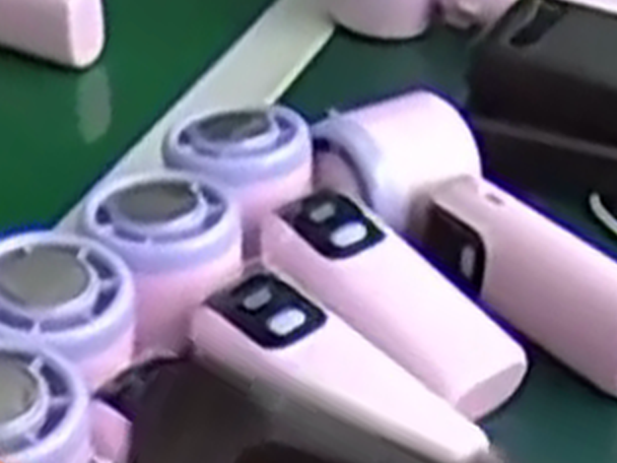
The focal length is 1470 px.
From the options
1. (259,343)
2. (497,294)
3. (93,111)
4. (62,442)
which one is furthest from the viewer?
(93,111)

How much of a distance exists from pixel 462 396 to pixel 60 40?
0.338 m

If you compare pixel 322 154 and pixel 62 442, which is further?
pixel 322 154

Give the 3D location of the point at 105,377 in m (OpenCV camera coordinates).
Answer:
(-0.064, 0.046, 0.477)

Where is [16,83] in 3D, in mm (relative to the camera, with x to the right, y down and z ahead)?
(-149, -76, 770)

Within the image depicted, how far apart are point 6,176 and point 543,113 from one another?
1.018 feet

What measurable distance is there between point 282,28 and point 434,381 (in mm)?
348

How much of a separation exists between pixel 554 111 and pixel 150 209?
0.603ft

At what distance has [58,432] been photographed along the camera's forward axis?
430 mm

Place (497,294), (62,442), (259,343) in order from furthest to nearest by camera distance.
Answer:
(497,294) → (259,343) → (62,442)

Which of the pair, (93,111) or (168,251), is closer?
(168,251)

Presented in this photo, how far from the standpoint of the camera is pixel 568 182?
2.043 ft

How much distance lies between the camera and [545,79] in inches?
23.46

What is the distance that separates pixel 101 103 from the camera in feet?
2.475

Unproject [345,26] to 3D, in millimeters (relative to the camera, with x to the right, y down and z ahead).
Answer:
(20, -109, 780)

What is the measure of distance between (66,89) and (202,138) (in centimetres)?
21.5

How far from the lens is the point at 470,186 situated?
54.4 cm

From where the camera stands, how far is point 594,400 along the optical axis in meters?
0.514

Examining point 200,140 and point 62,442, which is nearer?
point 62,442

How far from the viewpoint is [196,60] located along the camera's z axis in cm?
102.9

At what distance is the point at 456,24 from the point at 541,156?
6.53 inches

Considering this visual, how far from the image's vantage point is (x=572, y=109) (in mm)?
601

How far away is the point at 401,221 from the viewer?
1.795 ft
